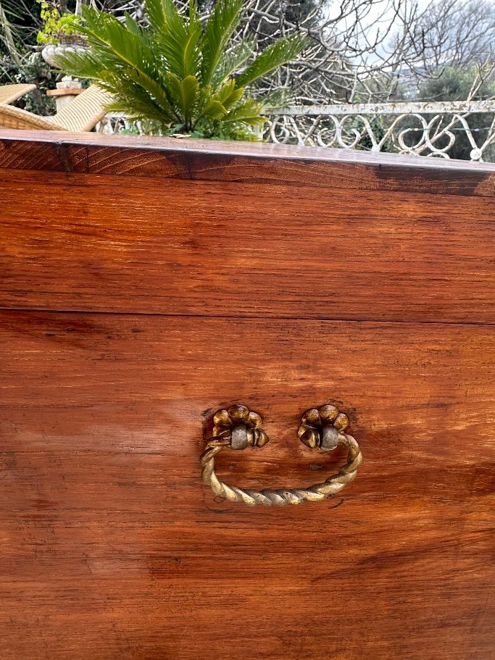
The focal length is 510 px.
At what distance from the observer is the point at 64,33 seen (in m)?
3.48

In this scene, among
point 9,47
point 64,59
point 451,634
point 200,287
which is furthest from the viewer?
point 9,47

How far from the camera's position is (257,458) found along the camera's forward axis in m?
0.52

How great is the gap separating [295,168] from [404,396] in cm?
25

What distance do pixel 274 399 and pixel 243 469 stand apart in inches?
3.3

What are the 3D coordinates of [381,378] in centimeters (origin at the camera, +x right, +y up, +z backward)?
(13, -5, -50)

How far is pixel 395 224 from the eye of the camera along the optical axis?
0.43 m

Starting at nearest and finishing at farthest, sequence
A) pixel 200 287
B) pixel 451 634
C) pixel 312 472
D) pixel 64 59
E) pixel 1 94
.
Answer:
pixel 200 287 < pixel 312 472 < pixel 451 634 < pixel 64 59 < pixel 1 94

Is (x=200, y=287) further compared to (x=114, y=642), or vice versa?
(x=114, y=642)

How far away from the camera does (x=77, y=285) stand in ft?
1.44

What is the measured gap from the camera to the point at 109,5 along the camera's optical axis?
495 centimetres

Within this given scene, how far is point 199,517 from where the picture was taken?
1.79 feet

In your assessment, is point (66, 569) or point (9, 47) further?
point (9, 47)

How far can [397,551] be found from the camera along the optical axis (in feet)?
1.91

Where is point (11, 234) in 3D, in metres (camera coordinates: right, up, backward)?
(-0.19, 0.08, -0.42)

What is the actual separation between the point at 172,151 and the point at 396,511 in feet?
1.44

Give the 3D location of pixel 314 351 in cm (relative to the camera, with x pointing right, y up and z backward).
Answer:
(6, -2, -48)

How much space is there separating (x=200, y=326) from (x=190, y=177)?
13 cm

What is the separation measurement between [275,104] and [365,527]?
8.02 feet

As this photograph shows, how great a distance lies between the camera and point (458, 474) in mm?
551

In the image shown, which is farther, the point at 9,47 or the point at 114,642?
the point at 9,47

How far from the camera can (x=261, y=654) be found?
0.62m

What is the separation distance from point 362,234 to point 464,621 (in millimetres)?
503
